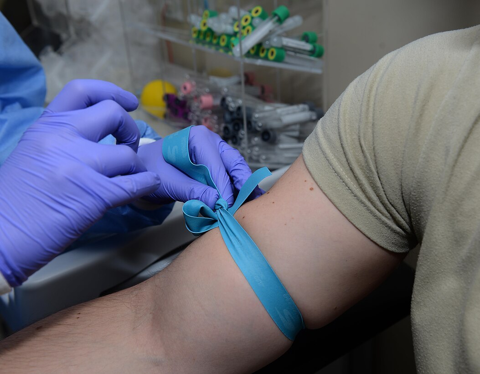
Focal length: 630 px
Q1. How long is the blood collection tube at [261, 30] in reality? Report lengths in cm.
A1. 9.2

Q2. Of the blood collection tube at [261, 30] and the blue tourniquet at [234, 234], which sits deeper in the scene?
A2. blood collection tube

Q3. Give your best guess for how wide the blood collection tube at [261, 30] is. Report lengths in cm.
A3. 1.6

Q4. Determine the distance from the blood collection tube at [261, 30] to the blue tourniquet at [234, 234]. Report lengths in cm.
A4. 42.0

